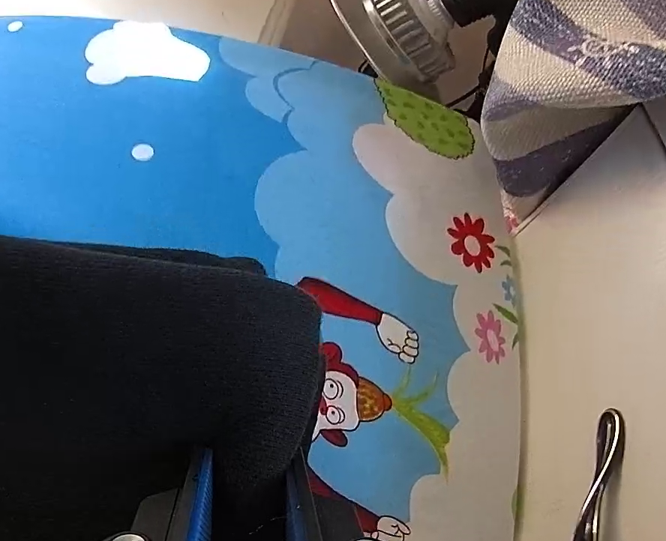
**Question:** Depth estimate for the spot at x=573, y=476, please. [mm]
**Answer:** 188 millimetres

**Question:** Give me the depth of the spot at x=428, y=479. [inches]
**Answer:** 7.9 inches

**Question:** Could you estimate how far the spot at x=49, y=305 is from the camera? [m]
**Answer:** 0.109 metres

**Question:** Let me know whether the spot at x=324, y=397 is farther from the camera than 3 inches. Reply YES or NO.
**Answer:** YES

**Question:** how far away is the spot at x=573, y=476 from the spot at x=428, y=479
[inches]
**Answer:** 2.9 inches

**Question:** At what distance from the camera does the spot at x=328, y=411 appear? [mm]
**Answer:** 199 millimetres

